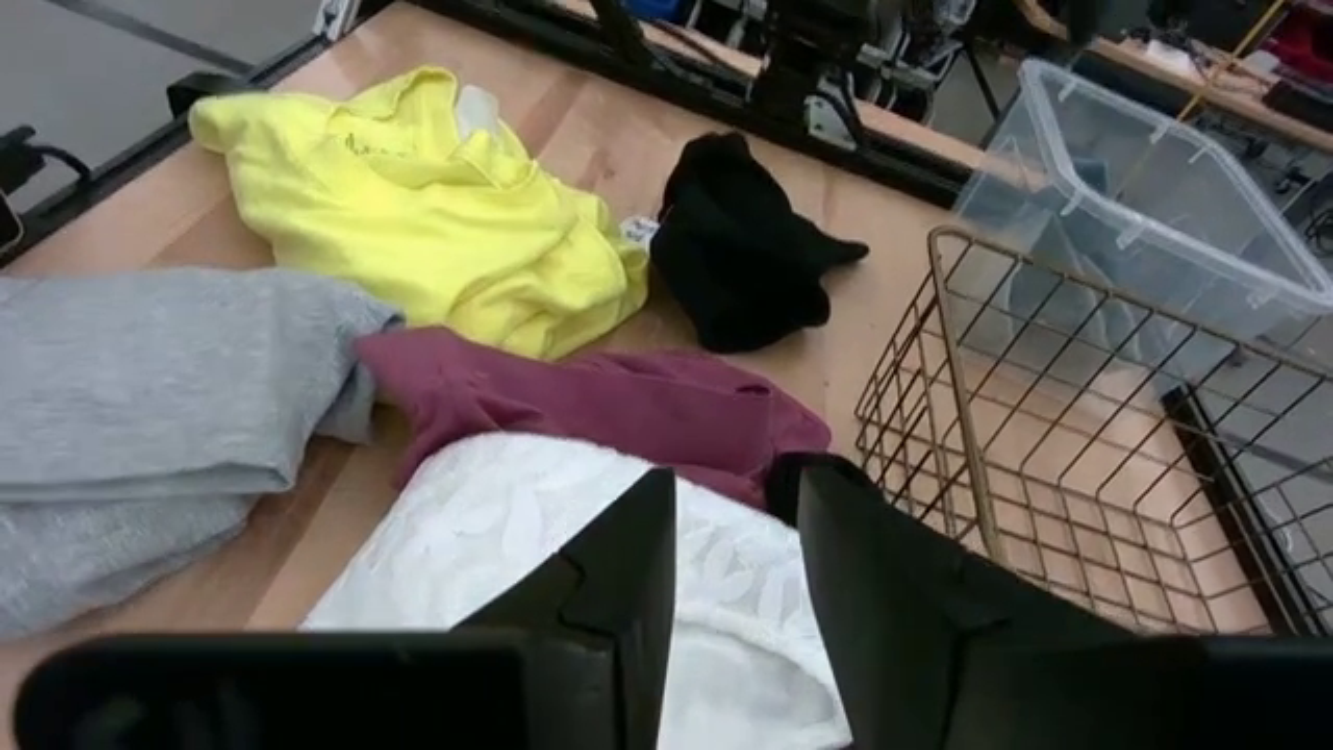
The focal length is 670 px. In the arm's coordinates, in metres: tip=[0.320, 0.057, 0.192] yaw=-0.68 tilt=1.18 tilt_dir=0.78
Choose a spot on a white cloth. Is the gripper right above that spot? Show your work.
White cloth: at (727, 594)
Where the gripper would land: below the image
Gap right in the image ≈ 0.045 m
Gap up in the image ≈ 0.053 m
Image right, in the arm's axes = (cos(yaw), sin(yaw)) = (cos(-0.68), sin(-0.68)) = (0.778, -0.629)
Image up, in the arm's axes = (-sin(yaw), cos(yaw)) = (0.629, 0.778)
Move = gap right × image right + gap up × image up = 0.045 × (0.778, -0.629) + 0.053 × (0.629, 0.778) = (0.068, 0.013) m
New position = tip + move = (0.320, 0.057) + (0.068, 0.013) = (0.388, 0.070) m
Distance to move = √(0.068² + 0.013²) = 0.069 m
Lined up (within 0.02 m)? 0.069 ≥ 0.02, so no
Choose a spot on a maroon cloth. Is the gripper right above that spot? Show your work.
Maroon cloth: at (605, 396)
Where the gripper would land: below the image
Gap right in the image ≈ -0.006 m
Gap up in the image ≈ 0.147 m
Image right, in the arm's axes = (cos(yaw), sin(yaw)) = (cos(-0.68), sin(-0.68)) = (0.778, -0.629)
Image up, in the arm's axes = (-sin(yaw), cos(yaw)) = (0.629, 0.778)
Move = gap right × image right + gap up × image up = -0.006 × (0.778, -0.629) + 0.147 × (0.629, 0.778) = (0.088, 0.118) m
New position = tip + move = (0.320, 0.057) + (0.088, 0.118) = (0.408, 0.175) m
Distance to move = √(0.088² + 0.118²) = 0.147 m
Lined up (within 0.02 m)? 0.147 ≥ 0.02, so no
